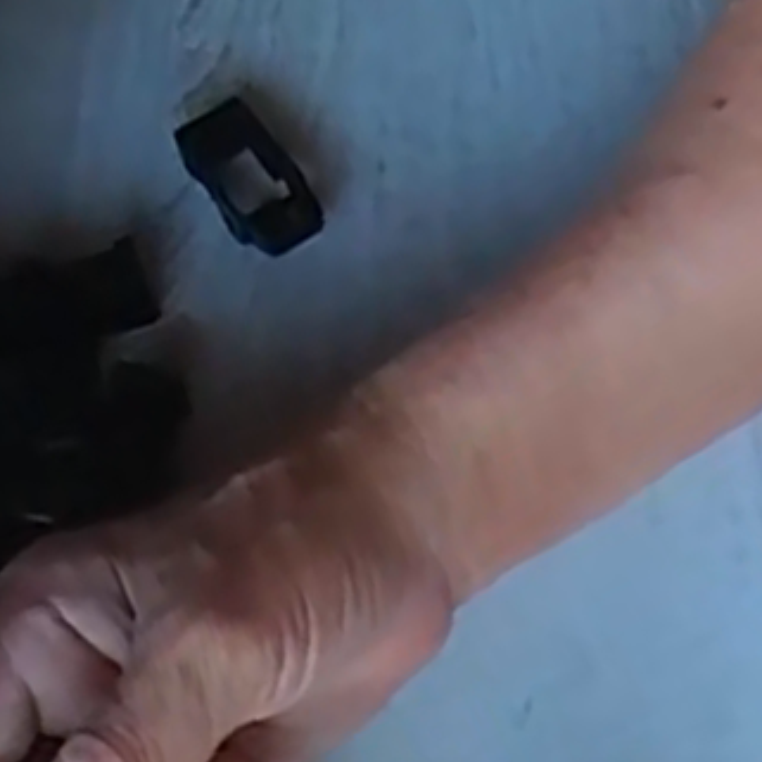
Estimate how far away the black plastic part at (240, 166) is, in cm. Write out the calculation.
Edges: (200, 113), (295, 249)
Real size ~ 4.7 cm
Size in pixels = sqrt((295 - 200)**2 + (249 - 113)**2) = 166 px
Focal length ~ 1490 px
Distance from the camera = focal length * real size / size in pixels = 1490 * 4.7 / 166 = 42.2 cm
